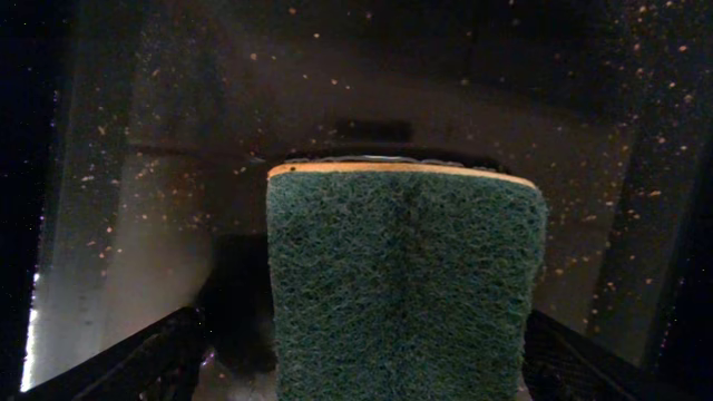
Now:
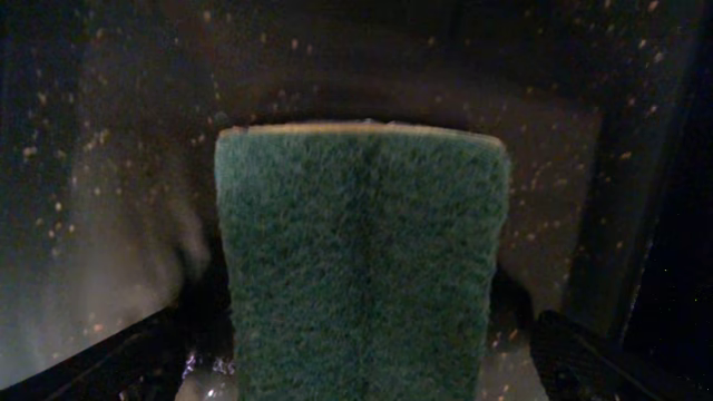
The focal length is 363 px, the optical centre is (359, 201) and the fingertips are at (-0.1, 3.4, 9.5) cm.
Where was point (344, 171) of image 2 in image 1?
[386, 211]
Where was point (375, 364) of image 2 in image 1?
[408, 397]
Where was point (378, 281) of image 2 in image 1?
[413, 316]
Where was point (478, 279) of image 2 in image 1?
[513, 318]
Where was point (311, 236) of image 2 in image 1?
[353, 273]
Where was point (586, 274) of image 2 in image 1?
[614, 309]
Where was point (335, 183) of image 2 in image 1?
[377, 222]
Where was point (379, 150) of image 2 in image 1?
[419, 192]
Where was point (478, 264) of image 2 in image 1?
[514, 304]
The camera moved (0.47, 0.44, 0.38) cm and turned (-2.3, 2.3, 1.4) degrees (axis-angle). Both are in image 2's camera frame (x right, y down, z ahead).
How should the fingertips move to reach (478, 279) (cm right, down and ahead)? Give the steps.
In image 1: (513, 318)
Lens distortion: small, but there's too little parallax to triangulate reliably
Estimated depth ≈ 7.8 cm
Right of the camera = (x − centre x) × depth / focal length = (478 − 359) × 7.8 / 363 = 2.6 cm
Down from the camera = (y − centre y) × depth / focal length = (279 − 201) × 7.8 / 363 = 1.7 cm
From the fingertips = (right, down, depth) − fingertips = (2.6, 1.7, 7.8) − (-0.1, 3.4, 9.5) = (2.7, -1.7, -1.7) cm
Between the fingers? no
